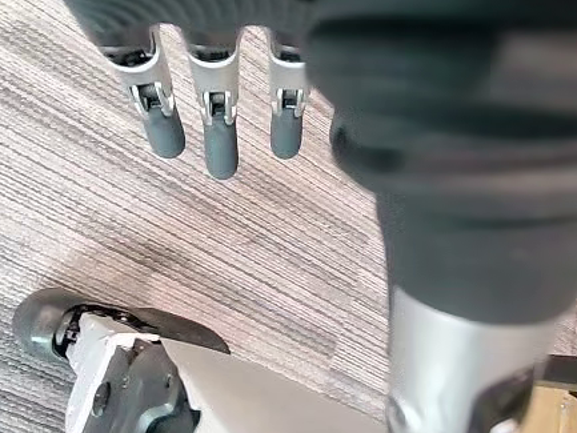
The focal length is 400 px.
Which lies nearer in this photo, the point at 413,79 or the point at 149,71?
the point at 413,79

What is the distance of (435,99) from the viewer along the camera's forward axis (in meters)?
0.050

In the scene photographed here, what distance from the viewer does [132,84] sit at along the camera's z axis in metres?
0.143

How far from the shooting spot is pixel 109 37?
10.5 centimetres

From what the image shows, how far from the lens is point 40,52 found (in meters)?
0.385

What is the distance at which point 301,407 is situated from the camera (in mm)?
125

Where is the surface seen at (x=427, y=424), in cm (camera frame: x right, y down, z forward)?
(2.3, 3.5, 7.0)

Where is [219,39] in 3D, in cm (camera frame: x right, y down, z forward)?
(-2.0, -5.2, 11.8)

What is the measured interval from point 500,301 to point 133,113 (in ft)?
1.384

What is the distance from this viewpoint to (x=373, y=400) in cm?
47.0

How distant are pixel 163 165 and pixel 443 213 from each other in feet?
1.300

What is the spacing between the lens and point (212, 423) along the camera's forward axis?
10.8cm

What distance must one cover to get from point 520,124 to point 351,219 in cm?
46.9

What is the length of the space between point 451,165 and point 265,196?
416 mm

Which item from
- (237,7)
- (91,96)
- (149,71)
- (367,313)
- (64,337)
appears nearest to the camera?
(237,7)

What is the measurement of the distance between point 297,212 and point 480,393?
1.369 ft

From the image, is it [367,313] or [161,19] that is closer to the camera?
[161,19]

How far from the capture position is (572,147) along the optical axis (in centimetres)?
4.8

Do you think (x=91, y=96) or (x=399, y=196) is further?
(x=91, y=96)

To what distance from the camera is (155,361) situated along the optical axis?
15.0 centimetres

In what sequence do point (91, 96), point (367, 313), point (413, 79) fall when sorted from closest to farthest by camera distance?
point (413, 79)
point (91, 96)
point (367, 313)

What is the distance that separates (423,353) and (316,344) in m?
0.405

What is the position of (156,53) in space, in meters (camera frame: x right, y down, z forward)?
(-0.043, -0.053, 0.128)
